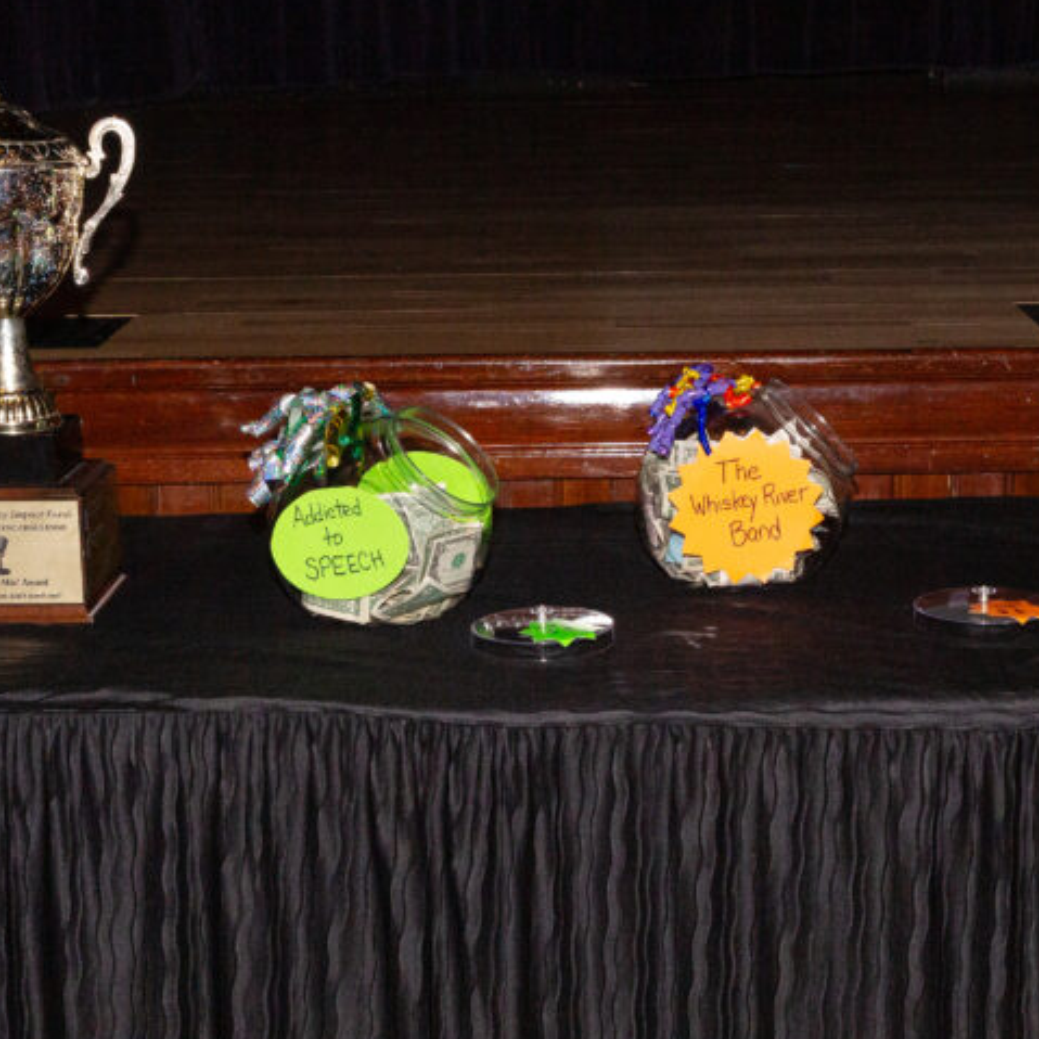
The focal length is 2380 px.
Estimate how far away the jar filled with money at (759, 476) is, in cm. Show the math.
Edges: (709, 365), (709, 588)
Real size ≈ 15.4 cm
Size in pixels = 588 − 365 = 223 px
Distance from the camera = focal length × real size ÷ size in pixels = 2380 × 15.4 ÷ 223 = 164.4 cm
